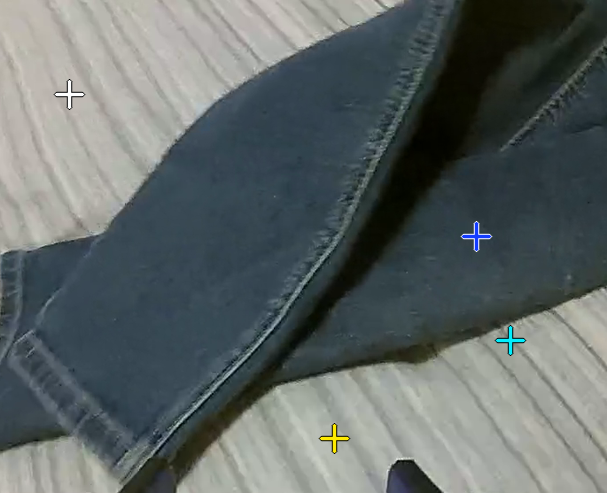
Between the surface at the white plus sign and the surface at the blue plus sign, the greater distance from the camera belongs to the surface at the white plus sign.
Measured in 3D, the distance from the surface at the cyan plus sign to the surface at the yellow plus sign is 8.1 centimeters.
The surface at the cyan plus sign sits 25.4 centimeters from the camera.
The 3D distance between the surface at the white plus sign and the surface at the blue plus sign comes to 30.3 centimeters.
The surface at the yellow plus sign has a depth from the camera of 25.4 centimeters.
